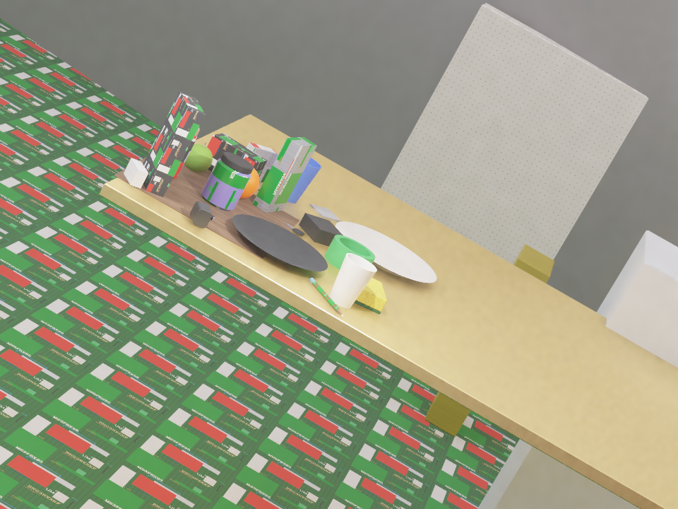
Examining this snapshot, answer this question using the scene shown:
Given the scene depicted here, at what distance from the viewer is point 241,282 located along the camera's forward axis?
5.985m

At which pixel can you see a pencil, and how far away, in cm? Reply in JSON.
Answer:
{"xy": [325, 296], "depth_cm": 329.7}

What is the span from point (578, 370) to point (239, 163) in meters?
0.924

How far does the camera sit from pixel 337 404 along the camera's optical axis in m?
5.361

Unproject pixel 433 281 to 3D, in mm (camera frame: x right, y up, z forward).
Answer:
(216, -60, 3745)

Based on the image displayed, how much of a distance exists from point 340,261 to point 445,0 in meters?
3.416

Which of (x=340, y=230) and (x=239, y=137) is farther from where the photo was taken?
(x=239, y=137)

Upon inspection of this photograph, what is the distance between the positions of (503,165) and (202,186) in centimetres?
316.4

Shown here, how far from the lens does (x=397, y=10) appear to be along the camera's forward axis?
6.838m

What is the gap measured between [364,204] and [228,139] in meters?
0.538

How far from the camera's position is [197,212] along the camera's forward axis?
3.296 m

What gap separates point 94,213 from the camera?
230.83 inches

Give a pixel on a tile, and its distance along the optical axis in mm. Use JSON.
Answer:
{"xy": [325, 213], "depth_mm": 3872}

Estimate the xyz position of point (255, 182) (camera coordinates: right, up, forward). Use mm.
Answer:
(-183, 156, 3599)

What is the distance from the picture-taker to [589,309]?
4326mm

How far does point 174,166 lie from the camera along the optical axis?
334.5cm

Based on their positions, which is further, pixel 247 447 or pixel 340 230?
pixel 247 447

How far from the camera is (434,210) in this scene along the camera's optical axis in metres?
6.676

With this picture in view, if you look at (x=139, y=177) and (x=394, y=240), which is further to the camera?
(x=394, y=240)
